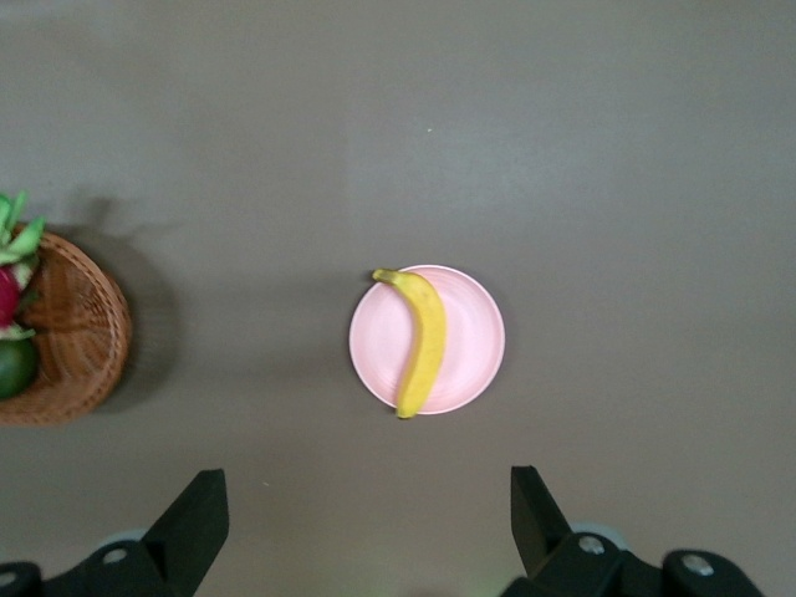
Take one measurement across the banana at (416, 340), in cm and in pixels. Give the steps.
Actual size ≈ 16.6 cm
Edges: (404, 271), (427, 399)
Size in the image = √((427 - 404)² + (399 - 271)²) = 130 px
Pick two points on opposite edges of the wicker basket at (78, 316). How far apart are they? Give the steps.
Actual size ≈ 20.7 cm
Edges: (54, 423), (89, 259)
Size in the image = √((89 - 54)² + (423 - 259)²) = 168 px
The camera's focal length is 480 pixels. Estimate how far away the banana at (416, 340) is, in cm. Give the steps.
Distance = focal length · actual size / size in the image = 480 · 16.6 / 130 = 61.3 cm
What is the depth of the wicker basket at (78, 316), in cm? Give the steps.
Distance = focal length · actual size / size in the image = 480 · 20.7 / 168 = 59.1 cm
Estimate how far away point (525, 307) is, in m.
0.629
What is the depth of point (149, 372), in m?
0.643
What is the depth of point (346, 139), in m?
0.594
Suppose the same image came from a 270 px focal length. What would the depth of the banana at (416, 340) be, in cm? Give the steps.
Distance = focal length · actual size / size in the image = 270 · 16.6 / 130 = 34.5 cm
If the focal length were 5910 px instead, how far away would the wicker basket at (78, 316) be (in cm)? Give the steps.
Distance = focal length · actual size / size in the image = 5910 · 20.7 / 168 = 728.2 cm
